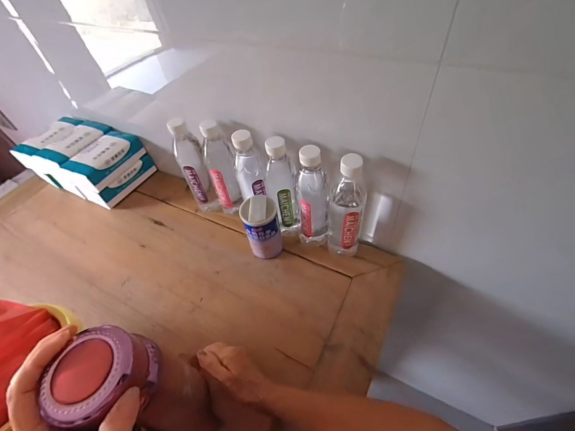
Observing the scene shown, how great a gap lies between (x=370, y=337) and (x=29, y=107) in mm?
1779

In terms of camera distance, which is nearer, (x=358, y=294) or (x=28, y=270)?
(x=358, y=294)

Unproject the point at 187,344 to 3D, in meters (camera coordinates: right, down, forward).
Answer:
(-0.167, 0.215, 0.500)

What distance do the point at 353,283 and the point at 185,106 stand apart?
2.050 feet

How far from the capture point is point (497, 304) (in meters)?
0.556

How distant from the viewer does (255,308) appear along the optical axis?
527 mm

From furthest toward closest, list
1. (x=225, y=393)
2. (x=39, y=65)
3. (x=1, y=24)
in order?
1. (x=39, y=65)
2. (x=1, y=24)
3. (x=225, y=393)

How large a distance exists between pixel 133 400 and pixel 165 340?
1.008 feet

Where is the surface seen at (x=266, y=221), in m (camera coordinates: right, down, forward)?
(-0.035, 0.009, 0.505)

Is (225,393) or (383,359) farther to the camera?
(383,359)

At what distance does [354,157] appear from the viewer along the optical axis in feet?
1.351

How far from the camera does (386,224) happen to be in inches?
20.62

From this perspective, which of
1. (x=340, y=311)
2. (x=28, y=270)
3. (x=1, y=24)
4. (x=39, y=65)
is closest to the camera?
(x=340, y=311)

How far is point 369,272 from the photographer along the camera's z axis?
54.0 cm

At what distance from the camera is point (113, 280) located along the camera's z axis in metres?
0.589

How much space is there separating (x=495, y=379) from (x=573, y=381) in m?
0.187

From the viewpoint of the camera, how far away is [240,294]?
54.7cm

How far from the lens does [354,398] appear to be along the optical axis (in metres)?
0.363

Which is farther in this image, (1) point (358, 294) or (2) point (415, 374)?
(2) point (415, 374)

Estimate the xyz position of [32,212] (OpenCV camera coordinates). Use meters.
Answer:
(-0.624, -0.009, 0.730)

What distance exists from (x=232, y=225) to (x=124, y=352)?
0.421m

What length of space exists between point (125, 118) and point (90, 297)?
1.491 ft

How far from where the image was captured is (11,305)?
0.445 metres
